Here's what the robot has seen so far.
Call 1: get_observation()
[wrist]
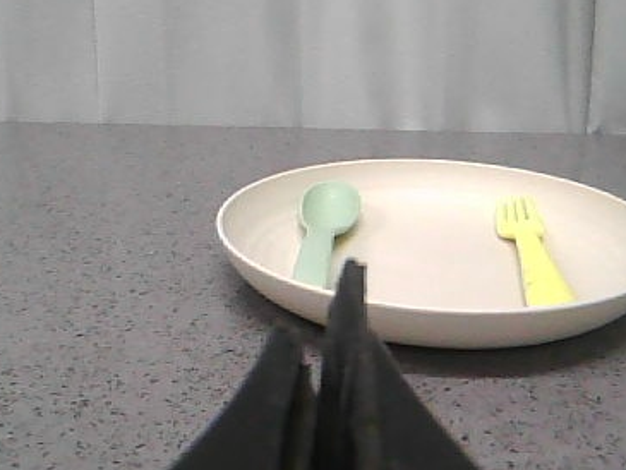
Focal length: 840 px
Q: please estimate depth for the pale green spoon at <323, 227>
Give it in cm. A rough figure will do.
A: Approx. 47cm
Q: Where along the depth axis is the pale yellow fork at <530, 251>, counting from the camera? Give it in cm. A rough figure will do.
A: Approx. 44cm
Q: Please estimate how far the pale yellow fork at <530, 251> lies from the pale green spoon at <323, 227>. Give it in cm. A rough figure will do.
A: Approx. 11cm
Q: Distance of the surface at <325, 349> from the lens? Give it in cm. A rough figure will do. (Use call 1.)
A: Approx. 13cm
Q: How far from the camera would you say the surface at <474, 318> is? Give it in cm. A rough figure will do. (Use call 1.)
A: Approx. 33cm
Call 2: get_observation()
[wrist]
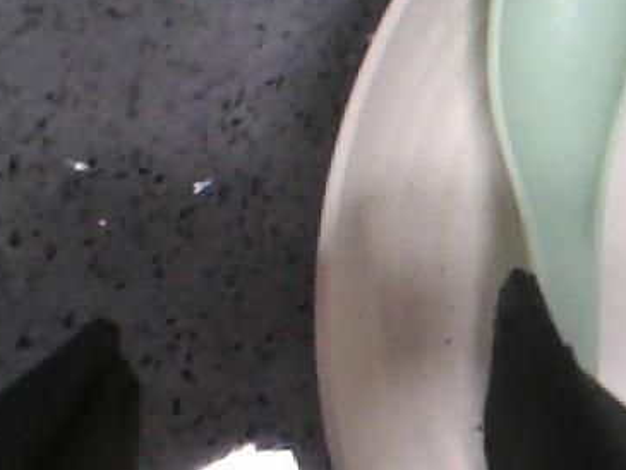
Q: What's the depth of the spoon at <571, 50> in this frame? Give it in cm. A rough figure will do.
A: Approx. 17cm
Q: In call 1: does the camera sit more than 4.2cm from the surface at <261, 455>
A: Yes
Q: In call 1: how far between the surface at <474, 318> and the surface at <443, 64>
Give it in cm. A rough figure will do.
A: Approx. 47cm
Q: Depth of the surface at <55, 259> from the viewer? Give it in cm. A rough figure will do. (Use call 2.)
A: Approx. 17cm
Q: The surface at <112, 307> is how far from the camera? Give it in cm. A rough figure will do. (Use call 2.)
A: Approx. 17cm
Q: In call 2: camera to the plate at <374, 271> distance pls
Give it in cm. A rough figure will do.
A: Approx. 17cm
